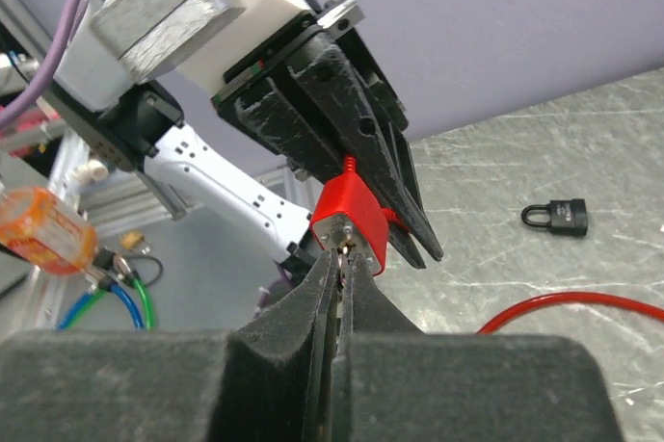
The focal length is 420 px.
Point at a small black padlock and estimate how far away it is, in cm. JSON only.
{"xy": [557, 216], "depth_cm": 60.7}
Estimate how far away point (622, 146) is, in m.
0.695
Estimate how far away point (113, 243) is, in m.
0.778
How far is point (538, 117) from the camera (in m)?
0.778
